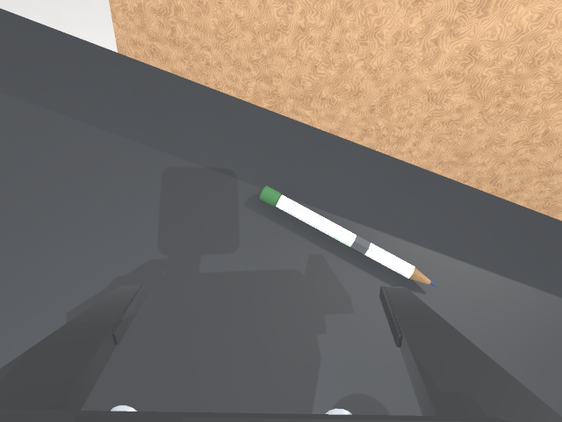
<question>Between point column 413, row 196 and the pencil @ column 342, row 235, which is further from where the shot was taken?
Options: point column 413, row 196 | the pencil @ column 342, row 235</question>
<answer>point column 413, row 196</answer>
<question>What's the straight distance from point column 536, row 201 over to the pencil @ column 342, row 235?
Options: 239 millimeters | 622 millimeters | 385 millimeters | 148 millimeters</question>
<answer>622 millimeters</answer>
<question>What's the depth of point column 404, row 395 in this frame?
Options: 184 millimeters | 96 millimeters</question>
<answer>184 millimeters</answer>
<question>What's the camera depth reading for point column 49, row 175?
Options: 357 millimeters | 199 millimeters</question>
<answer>199 millimeters</answer>
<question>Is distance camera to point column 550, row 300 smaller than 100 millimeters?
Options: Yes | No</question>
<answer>No</answer>
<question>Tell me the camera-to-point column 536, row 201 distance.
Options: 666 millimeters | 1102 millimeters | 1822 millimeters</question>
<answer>666 millimeters</answer>
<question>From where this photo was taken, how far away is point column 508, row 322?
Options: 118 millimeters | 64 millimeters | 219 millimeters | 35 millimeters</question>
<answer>219 millimeters</answer>
